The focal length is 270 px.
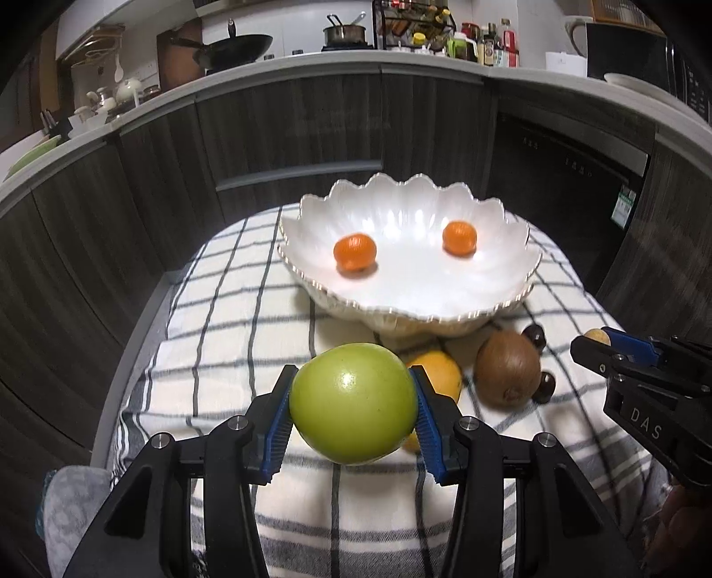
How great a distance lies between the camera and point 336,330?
0.265 m

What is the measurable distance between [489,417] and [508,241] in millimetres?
211

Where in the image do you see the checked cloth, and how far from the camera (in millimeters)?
(232, 311), 288 millimeters

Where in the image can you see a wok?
(236,47)

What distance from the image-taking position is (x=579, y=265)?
0.501 meters

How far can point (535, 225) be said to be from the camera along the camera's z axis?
0.656 meters

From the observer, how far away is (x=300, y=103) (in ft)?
2.195

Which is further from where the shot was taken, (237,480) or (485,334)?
(485,334)

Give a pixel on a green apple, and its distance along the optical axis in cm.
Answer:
(354, 403), 8.2 cm

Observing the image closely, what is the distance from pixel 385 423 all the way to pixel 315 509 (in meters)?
0.126

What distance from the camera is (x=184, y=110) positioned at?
599 millimetres

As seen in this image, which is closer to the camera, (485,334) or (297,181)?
(485,334)

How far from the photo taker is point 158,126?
1.991 ft

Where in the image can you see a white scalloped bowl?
[401, 303]

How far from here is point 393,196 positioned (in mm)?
383

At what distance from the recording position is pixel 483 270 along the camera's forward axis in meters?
0.305

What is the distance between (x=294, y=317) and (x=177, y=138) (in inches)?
34.24

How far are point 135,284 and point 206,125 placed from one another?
651mm

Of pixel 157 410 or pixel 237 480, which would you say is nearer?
pixel 237 480

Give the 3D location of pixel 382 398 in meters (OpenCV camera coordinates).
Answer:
(0.010, 0.031, 0.084)

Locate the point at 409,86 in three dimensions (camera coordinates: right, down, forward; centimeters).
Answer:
(17.8, -67.9, 64.6)
